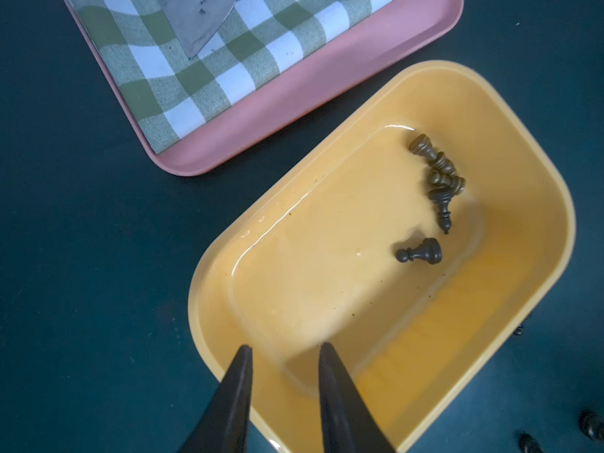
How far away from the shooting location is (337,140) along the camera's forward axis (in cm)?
15.8

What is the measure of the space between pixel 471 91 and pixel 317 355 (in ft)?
0.700

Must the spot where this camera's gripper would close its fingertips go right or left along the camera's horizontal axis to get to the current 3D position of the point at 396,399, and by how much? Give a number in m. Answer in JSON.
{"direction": "right", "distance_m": 0.069}

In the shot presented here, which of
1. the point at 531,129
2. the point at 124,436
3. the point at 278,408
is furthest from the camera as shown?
the point at 531,129

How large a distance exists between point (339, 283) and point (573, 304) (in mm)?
225

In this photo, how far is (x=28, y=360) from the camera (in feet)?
0.593

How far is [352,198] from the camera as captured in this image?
220 millimetres

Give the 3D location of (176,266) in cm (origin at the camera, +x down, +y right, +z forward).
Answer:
(3.0, -10.2, 19.9)

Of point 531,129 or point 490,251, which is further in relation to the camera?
point 531,129

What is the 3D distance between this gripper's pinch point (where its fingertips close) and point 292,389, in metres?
0.129

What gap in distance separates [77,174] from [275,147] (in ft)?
0.520

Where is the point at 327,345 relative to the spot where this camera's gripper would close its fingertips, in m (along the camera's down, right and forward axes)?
(-0.007, 0.016, 0.000)

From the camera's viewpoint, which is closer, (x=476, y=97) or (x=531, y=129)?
(x=476, y=97)

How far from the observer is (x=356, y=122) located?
0.516ft

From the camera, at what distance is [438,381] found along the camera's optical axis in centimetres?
16.9

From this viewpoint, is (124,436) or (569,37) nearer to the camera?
(124,436)

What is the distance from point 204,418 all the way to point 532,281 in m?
0.211

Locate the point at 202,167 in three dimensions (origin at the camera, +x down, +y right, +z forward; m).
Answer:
(-0.043, -0.078, 0.191)

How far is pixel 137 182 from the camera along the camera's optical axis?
0.641 feet

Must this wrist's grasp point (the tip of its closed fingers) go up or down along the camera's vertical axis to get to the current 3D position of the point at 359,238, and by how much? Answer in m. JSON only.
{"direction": "up", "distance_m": 0.039}

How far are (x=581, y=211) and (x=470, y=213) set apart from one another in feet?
0.389

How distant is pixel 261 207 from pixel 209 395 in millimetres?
157

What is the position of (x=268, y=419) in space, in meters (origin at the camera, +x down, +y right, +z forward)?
(0.106, -0.020, 0.149)

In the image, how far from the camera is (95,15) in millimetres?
170

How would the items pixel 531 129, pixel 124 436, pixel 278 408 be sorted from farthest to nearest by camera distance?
pixel 531 129 > pixel 124 436 > pixel 278 408

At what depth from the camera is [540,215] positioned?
7.49 inches

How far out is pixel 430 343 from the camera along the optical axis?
194mm
